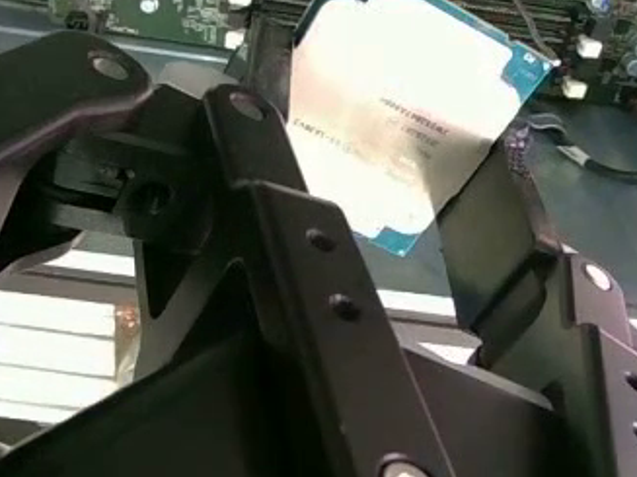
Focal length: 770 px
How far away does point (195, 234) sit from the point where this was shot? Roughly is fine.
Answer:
Somewhere near 11 cm.
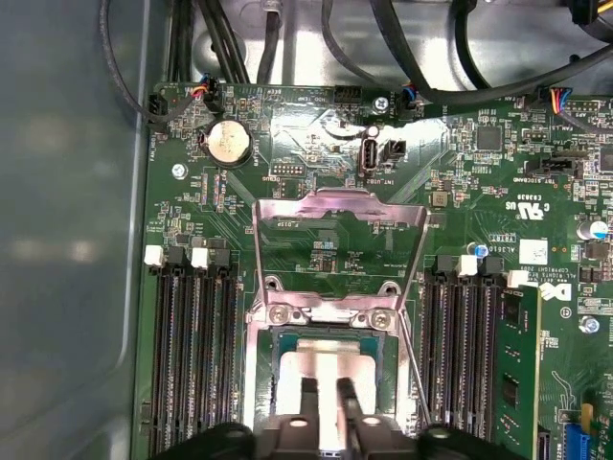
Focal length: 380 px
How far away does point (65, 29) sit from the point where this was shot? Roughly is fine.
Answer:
Somewhere near 12 cm.
